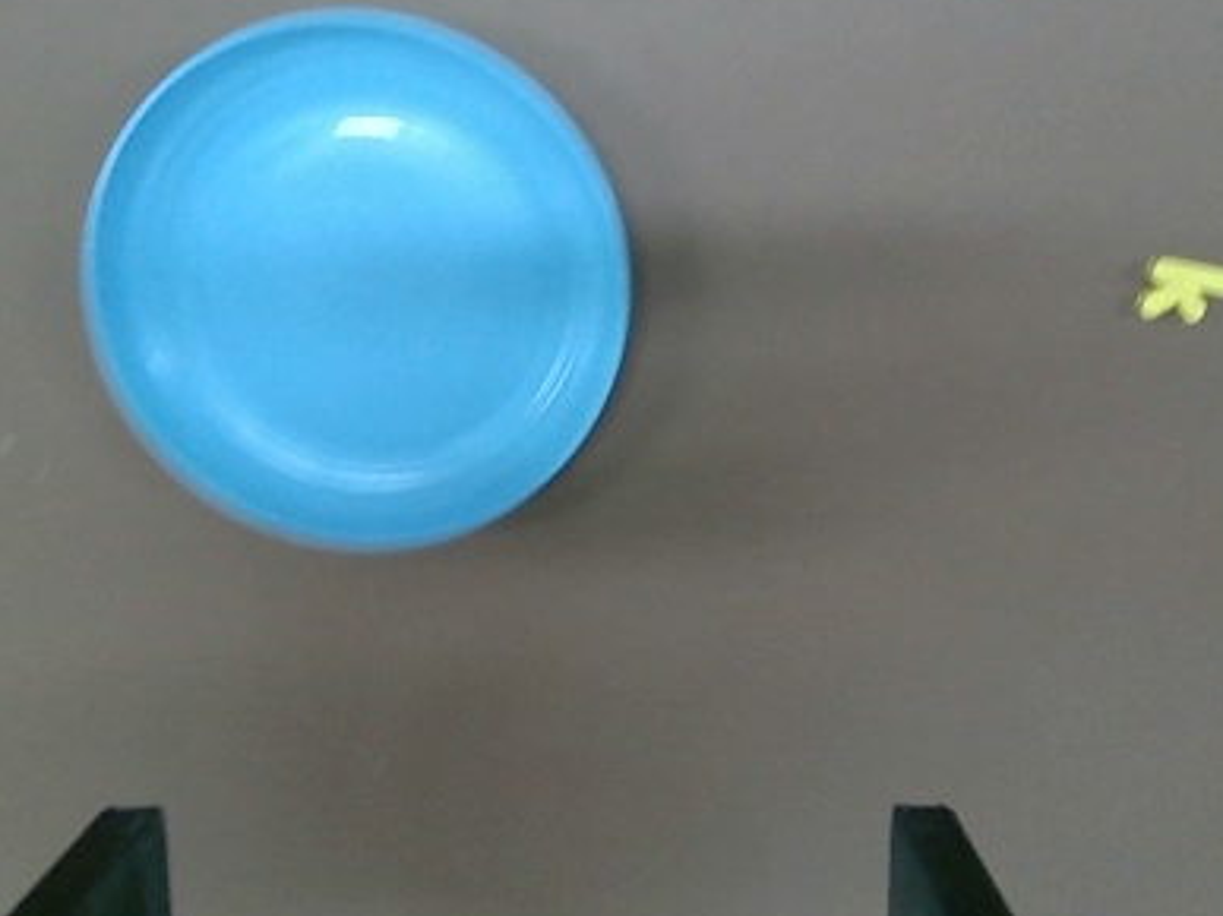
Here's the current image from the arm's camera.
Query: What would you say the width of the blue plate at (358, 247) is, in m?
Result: 0.198
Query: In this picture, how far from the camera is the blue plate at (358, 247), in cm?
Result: 45.7
